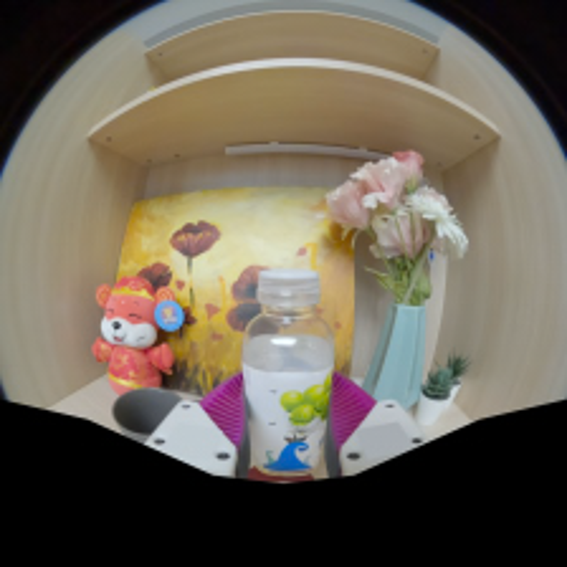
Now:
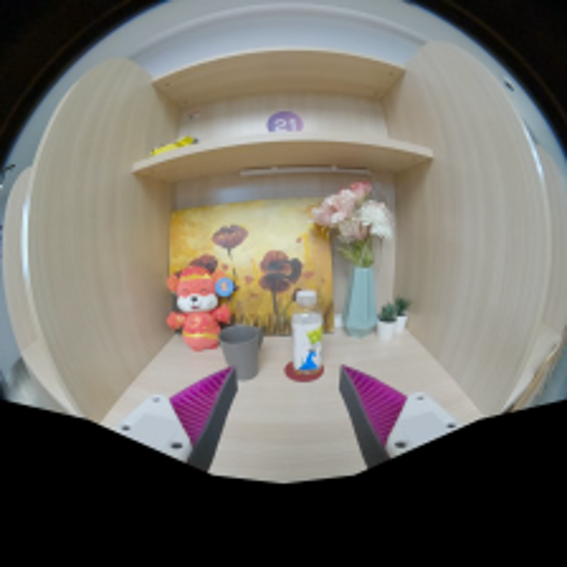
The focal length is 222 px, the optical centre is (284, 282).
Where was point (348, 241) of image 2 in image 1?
[387, 256]
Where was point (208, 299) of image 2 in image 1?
[139, 331]
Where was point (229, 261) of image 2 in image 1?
[186, 277]
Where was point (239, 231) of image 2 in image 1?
[208, 231]
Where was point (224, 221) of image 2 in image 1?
[191, 216]
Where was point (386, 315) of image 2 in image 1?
[435, 387]
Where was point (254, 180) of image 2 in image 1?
[245, 164]
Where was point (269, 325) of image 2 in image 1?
hidden
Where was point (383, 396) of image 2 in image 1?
on the gripper
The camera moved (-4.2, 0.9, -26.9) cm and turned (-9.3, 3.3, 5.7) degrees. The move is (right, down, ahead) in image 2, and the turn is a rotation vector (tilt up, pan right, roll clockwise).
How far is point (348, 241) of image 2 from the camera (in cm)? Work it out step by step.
Same point in image 1: (387, 256)
Lens distortion: too large to triangulate
Depth ≈ 56.4 cm
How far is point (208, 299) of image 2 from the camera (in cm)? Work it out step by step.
Same point in image 1: (139, 331)
Lens distortion: too large to triangulate
Depth ≈ 55.2 cm
